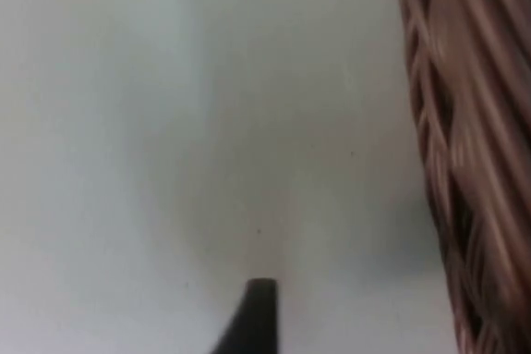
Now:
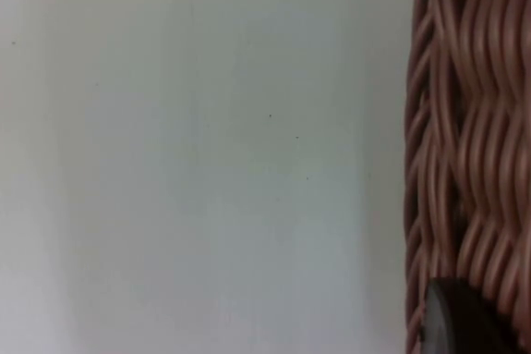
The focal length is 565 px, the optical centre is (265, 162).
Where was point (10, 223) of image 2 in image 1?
out of view
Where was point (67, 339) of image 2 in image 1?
out of view
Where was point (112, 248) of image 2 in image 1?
out of view
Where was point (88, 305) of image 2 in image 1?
out of view
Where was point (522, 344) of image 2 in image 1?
on the gripper
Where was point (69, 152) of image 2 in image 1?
out of view
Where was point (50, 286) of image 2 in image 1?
out of view
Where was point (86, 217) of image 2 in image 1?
out of view
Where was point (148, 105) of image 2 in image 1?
out of view
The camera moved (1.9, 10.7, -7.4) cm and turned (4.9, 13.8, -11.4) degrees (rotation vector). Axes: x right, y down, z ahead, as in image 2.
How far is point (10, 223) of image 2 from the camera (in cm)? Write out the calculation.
Same point in image 1: out of view, so can't triangulate
Depth: about 19.4 cm
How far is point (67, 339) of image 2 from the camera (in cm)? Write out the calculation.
Same point in image 1: out of view, so can't triangulate
Depth: about 20.7 cm
